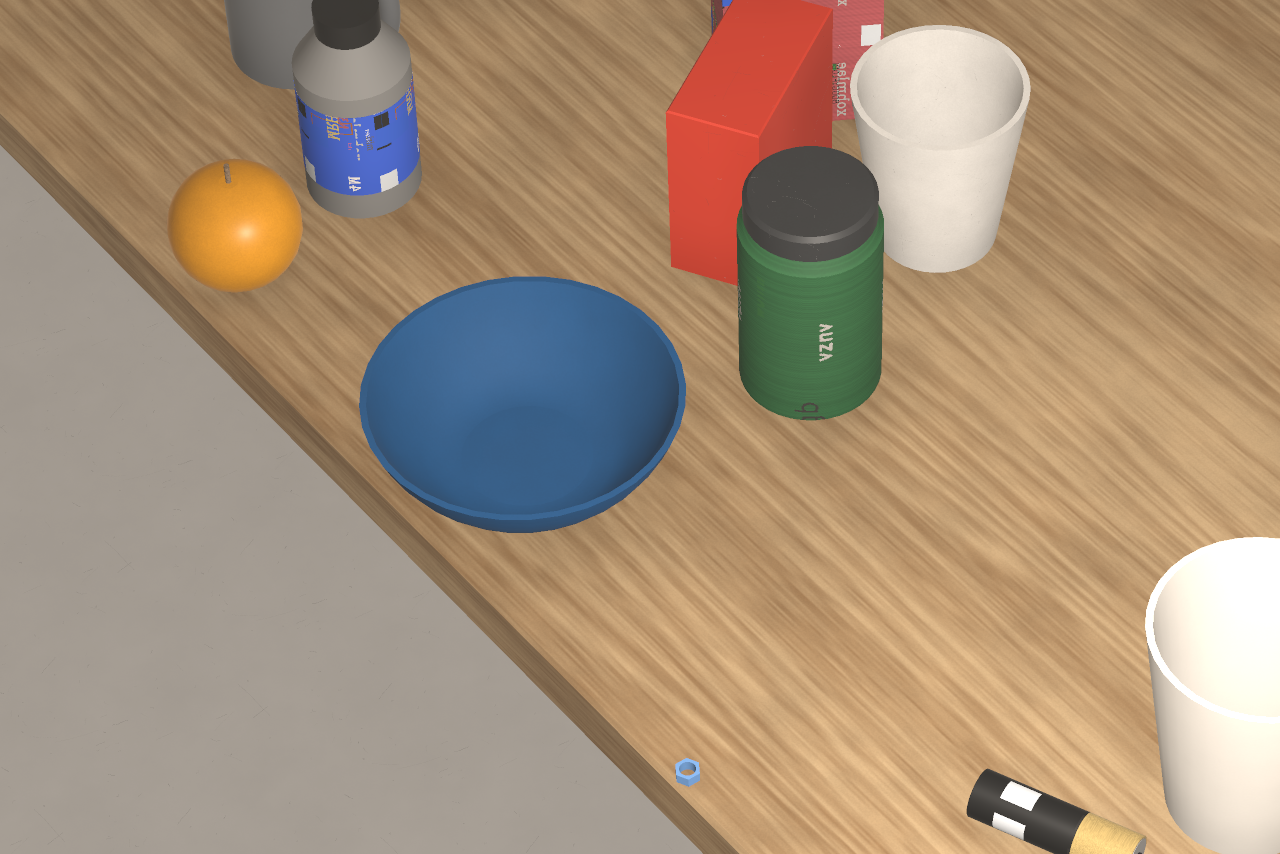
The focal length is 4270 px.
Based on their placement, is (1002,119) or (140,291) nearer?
(1002,119)

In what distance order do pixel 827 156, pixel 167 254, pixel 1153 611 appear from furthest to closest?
pixel 167 254, pixel 827 156, pixel 1153 611

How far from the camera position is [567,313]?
186.7 centimetres

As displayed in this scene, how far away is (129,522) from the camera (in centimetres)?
286.1

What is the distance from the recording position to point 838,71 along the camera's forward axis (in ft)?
6.429

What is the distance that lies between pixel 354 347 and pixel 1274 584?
0.445m

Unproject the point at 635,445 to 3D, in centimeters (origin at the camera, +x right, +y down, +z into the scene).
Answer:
(-0.2, 0.8, 183.9)

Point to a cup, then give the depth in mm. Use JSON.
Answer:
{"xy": [939, 139], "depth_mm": 1933}

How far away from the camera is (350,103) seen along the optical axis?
1897 mm

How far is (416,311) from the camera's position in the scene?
1.853 m

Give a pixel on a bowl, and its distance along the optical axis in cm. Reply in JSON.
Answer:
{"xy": [523, 402], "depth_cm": 186.8}

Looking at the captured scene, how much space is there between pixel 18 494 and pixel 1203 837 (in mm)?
1350

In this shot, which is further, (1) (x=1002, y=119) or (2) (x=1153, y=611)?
(1) (x=1002, y=119)

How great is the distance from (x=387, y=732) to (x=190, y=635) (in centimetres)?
15.6

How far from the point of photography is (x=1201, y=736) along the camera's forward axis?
1638 mm

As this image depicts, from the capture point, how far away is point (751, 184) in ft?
5.891

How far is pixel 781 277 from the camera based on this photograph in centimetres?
179.0

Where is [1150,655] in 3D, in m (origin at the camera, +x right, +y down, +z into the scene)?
(0.197, 0.088, 1.642)

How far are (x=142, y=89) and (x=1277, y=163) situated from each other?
0.531 meters
